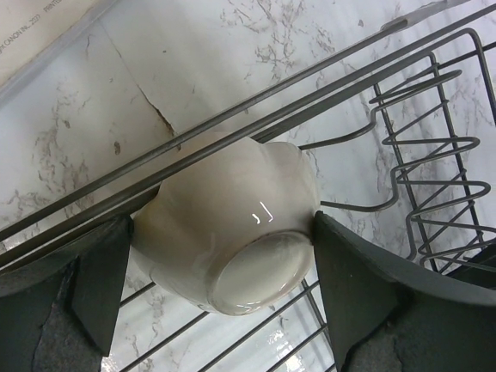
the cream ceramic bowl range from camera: 4.9 inches
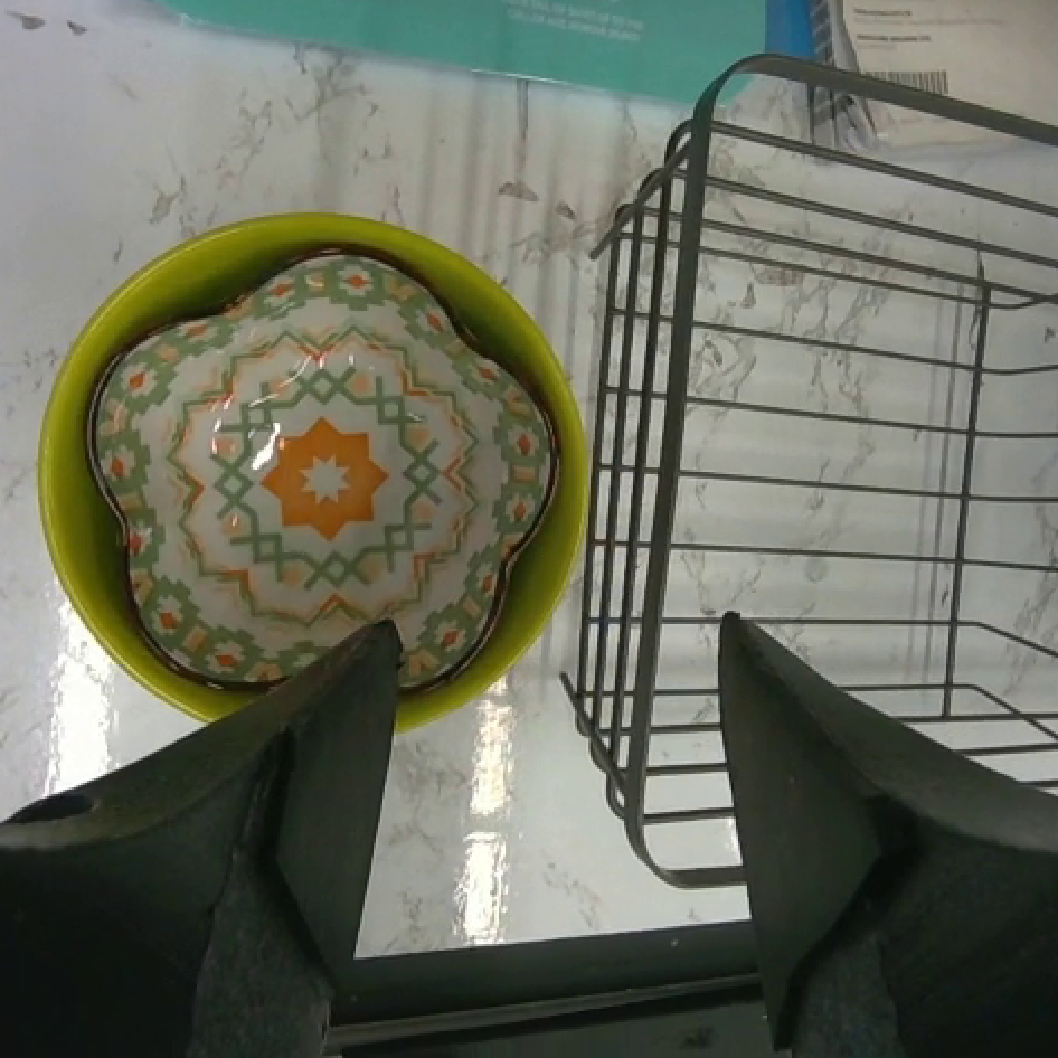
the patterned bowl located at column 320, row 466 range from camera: 8.6 inches
